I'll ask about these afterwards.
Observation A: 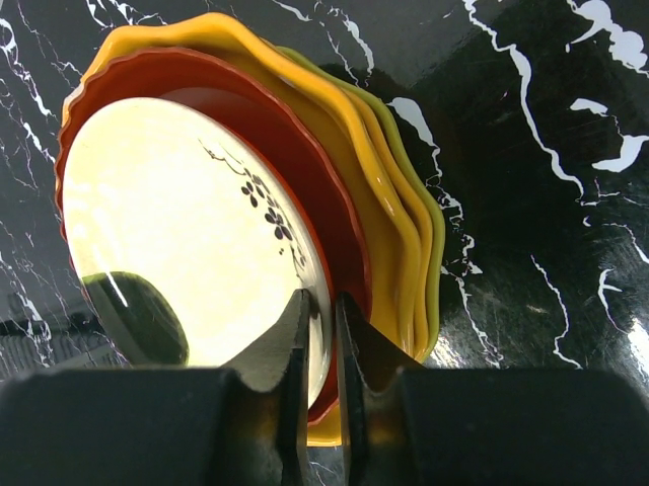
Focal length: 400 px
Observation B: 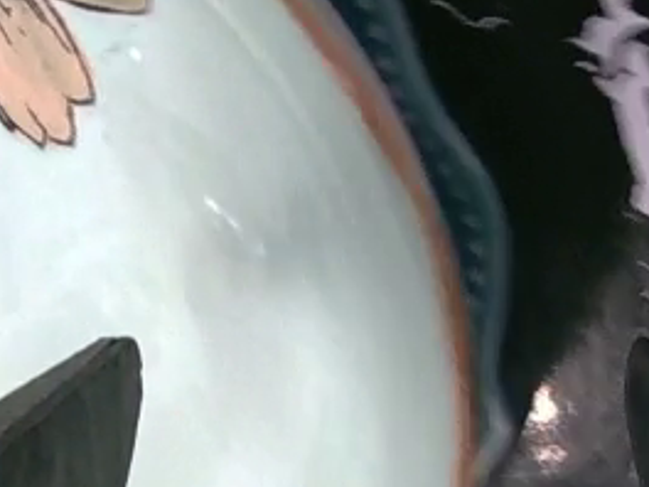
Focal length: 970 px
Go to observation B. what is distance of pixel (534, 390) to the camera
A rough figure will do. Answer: 18 cm
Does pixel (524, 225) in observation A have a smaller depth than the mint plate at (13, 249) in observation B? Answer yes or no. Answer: yes
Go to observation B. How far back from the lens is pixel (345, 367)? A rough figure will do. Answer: 16 cm
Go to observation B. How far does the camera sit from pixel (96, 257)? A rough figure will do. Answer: 18 cm
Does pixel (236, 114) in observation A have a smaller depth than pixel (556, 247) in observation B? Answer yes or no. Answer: yes
